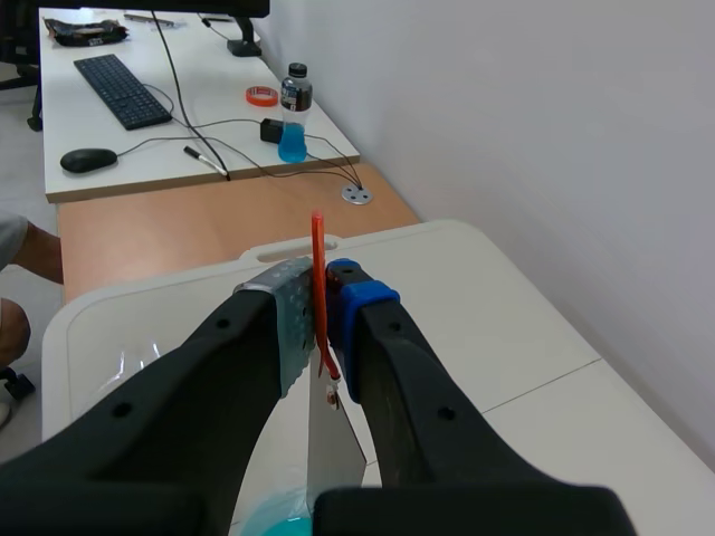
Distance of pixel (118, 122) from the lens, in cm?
Pixel (118, 122) sits 104.7 centimetres from the camera.
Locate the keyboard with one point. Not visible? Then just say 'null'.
(124, 88)
